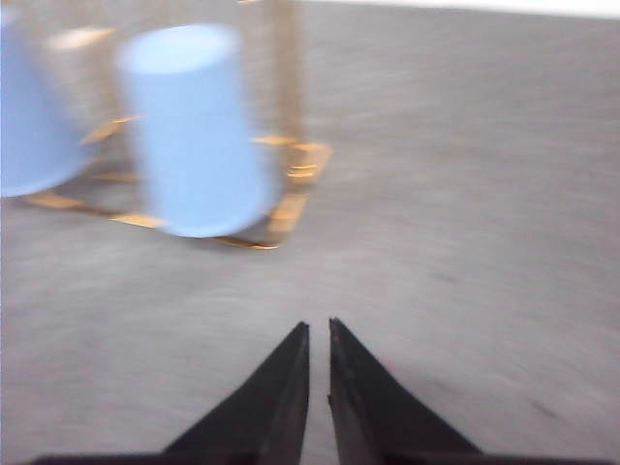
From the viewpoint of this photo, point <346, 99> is 450 mm away.
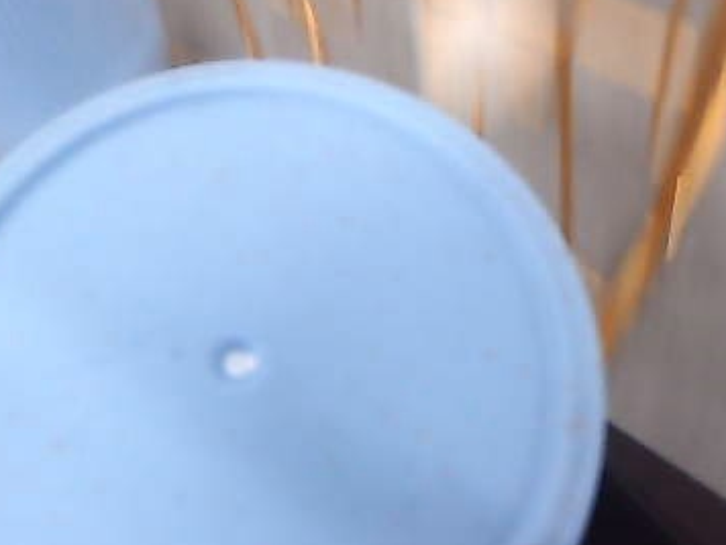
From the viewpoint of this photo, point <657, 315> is 296 mm away.
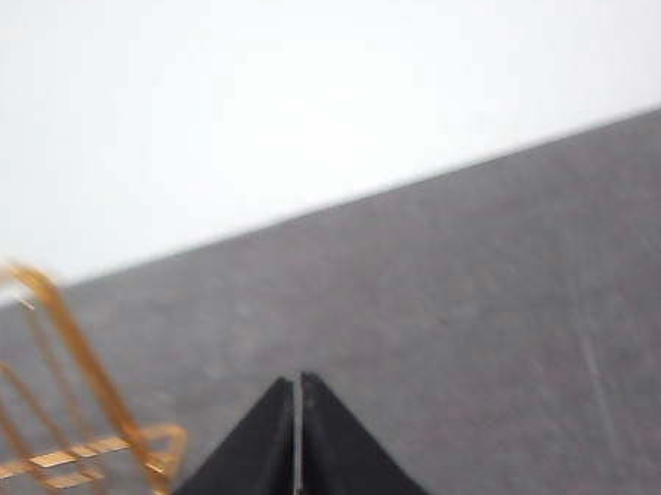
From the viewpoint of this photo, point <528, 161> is 690 mm away.
